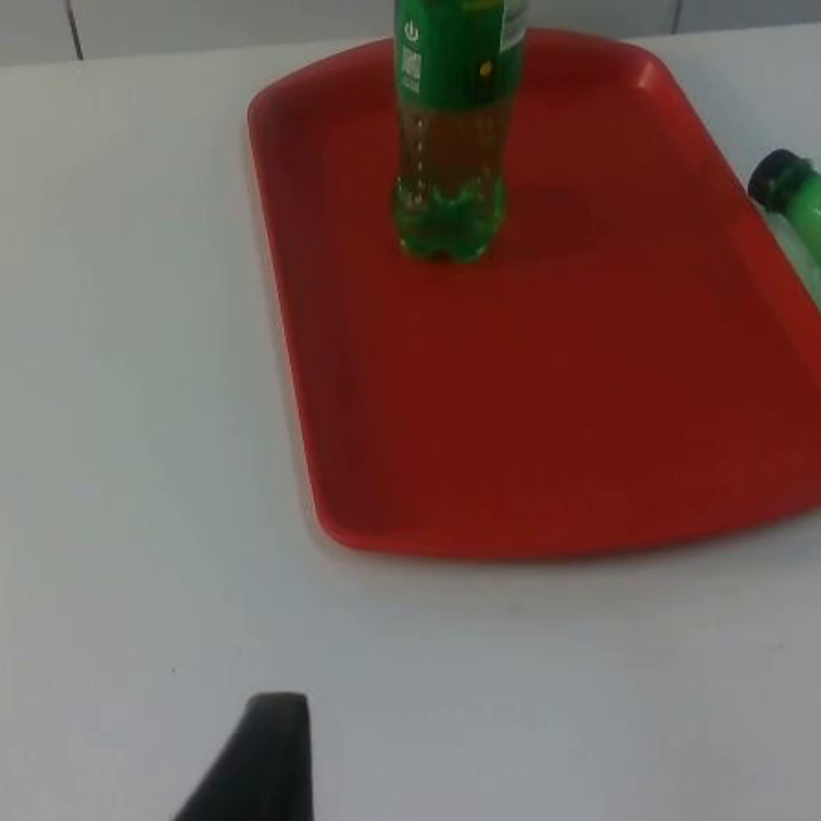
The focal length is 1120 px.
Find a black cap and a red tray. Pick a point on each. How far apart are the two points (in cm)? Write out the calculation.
Black cap: pixel (783, 169), depth ≈ 57.5 cm
Red tray: pixel (633, 380), depth ≈ 53.3 cm
Offset across the image ≈ 13.9 cm
Depth offset = 57.5 - 53.3 = 4.2 cm
Distance = √(offset across the image² + depth offset²) = √(13.9² + 4.2²) = 14.5 cm
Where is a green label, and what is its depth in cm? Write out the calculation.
Location: (457, 46)
Opposite edges: (396, 54), (521, 54)
Size in the image = 521 - 396 = 125 px
Real size ≈ 5.5 cm
Depth = focal length · real size / size in the image = 1120 · 5.5 / 125 = 49.3 cm
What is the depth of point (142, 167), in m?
0.652
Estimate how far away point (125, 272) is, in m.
0.593
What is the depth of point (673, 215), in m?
0.611
